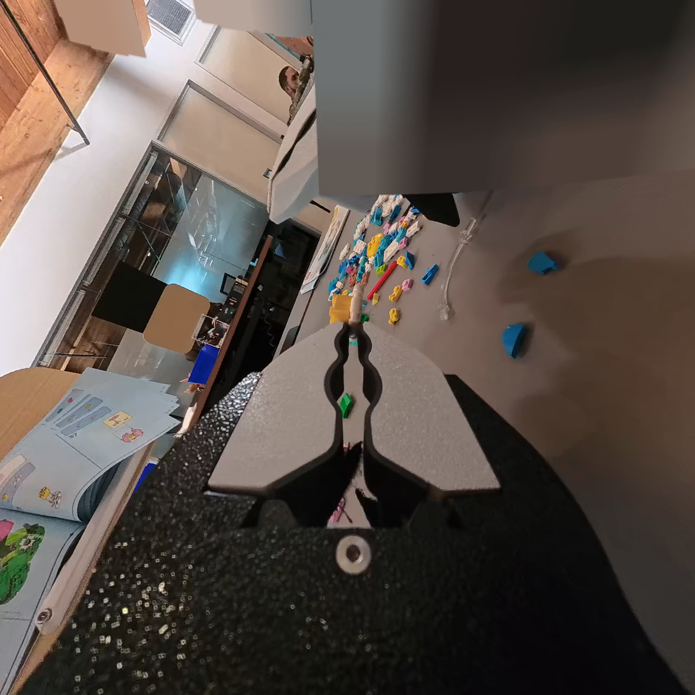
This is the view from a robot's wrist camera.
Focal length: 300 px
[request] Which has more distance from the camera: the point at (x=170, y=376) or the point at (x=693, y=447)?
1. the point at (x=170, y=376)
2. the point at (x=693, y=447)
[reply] 1. the point at (x=170, y=376)
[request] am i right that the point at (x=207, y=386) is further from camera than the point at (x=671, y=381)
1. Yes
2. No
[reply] 1. Yes
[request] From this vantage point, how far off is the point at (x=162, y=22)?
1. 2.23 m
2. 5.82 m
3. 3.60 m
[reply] 3. 3.60 m
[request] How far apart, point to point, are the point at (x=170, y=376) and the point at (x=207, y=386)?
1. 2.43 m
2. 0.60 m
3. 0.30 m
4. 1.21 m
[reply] 1. 2.43 m
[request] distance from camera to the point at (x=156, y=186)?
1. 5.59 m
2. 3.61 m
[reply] 2. 3.61 m
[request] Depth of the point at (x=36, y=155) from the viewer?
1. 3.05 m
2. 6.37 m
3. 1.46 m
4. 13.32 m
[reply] 1. 3.05 m
